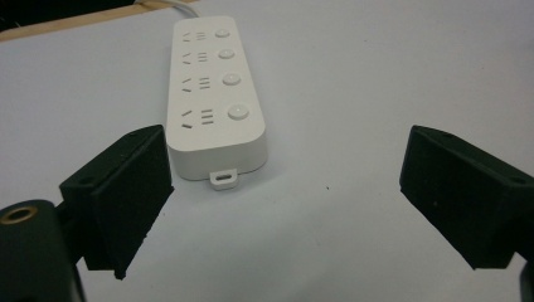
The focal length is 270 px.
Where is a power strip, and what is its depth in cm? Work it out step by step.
Pixel: (215, 123)
Edge pixels: (168, 106), (257, 100)
Size in the image = sqrt((257 - 168)**2 + (106 - 100)**2) = 89 px
Real size ~ 6.6 cm
Distance from the camera = focal length * real size / size in the image = 270 * 6.6 / 89 = 20.0 cm
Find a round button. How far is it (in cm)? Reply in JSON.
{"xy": [238, 111], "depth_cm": 19.5}
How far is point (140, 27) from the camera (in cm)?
36.5
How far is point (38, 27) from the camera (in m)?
0.407
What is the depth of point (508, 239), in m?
0.067
